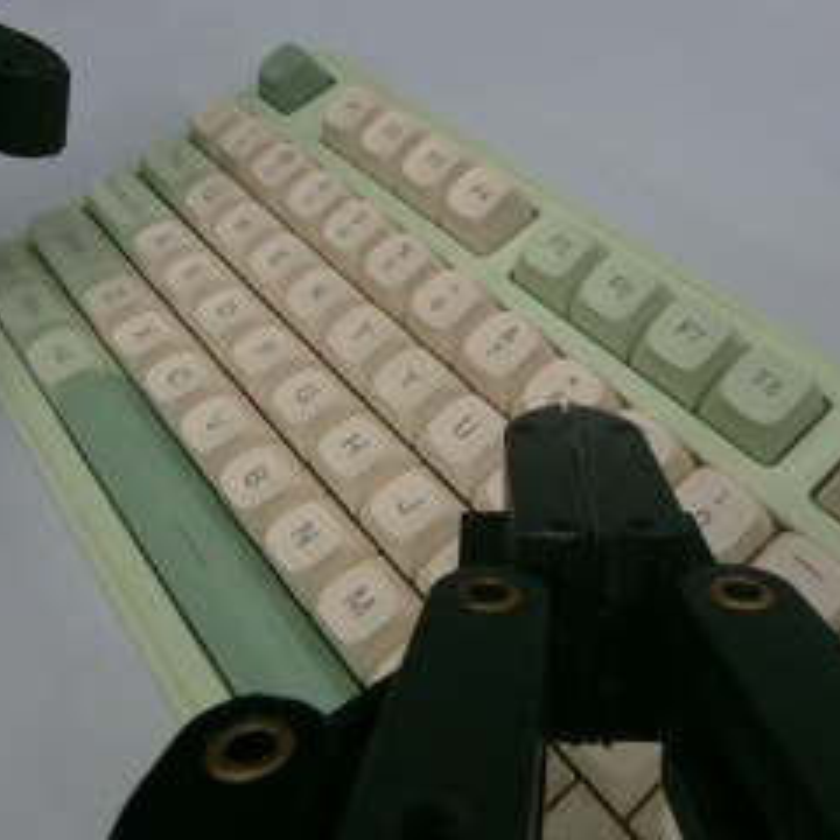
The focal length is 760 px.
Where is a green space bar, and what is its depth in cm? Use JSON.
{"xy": [271, 656], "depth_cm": 13.7}
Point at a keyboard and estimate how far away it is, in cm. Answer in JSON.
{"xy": [271, 327], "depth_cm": 18.1}
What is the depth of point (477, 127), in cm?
26.7
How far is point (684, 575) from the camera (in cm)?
6.9
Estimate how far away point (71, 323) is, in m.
0.195
